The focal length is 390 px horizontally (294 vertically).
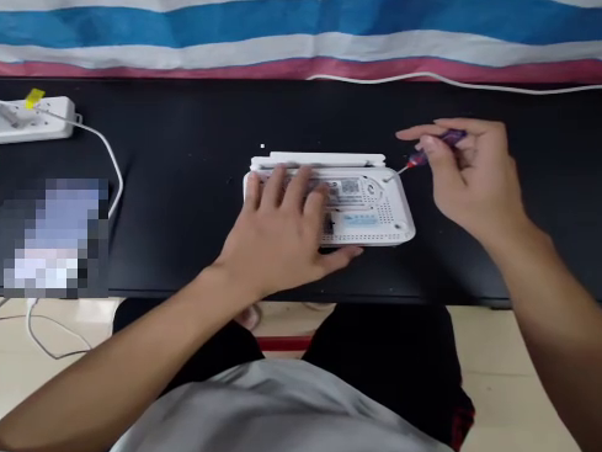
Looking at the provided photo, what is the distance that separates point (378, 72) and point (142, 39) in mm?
339

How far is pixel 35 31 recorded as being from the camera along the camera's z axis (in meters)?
0.375

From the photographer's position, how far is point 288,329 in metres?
1.136

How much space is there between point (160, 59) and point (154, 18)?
0.094m

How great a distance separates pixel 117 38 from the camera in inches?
16.11

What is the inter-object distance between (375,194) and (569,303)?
7.81 inches

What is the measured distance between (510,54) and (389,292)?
426 mm

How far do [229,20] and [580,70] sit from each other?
497 mm

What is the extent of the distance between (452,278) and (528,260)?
135mm

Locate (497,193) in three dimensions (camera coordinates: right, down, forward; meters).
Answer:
(0.160, -0.039, 0.346)

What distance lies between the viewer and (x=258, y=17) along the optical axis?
0.396 meters

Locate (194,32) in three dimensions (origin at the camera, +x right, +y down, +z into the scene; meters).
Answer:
(-0.126, -0.304, 0.406)

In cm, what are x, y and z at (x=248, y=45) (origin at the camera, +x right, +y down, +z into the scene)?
(-6.5, -30.8, 45.5)

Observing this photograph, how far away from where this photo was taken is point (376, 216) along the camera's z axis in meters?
0.451

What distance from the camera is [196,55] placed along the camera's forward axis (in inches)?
17.94

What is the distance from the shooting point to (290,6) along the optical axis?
0.384 m

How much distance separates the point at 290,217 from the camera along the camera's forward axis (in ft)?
1.279

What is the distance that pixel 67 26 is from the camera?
0.373 metres
